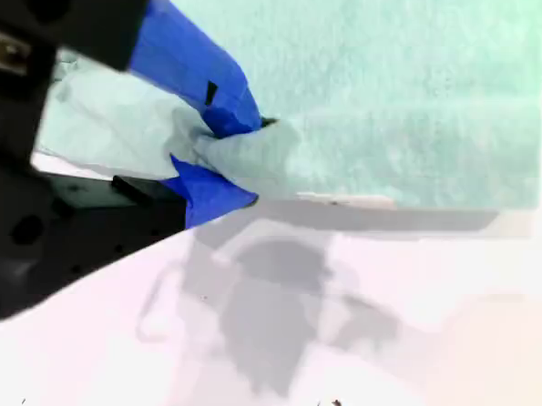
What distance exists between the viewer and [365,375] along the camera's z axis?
0.108 m

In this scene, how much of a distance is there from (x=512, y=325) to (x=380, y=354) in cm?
3.4

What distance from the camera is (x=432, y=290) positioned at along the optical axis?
0.104 m

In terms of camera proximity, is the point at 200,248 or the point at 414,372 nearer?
the point at 414,372

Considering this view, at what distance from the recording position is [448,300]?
101 millimetres

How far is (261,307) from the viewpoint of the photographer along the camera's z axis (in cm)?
13.0

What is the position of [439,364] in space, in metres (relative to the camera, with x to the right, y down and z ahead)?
(0.042, 0.045, 0.099)

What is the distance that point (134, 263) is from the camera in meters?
0.165

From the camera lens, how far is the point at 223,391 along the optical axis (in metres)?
0.131

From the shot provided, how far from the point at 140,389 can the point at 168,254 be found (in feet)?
0.177

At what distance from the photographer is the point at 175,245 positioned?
155 mm

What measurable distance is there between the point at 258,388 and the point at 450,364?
5.8cm

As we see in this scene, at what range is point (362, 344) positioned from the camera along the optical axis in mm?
110

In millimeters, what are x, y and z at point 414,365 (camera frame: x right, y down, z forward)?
(37, 46, 102)

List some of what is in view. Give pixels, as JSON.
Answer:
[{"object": "tshirt", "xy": [384, 97]}]

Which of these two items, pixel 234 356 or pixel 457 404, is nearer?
pixel 457 404

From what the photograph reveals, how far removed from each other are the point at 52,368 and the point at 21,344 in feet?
0.088
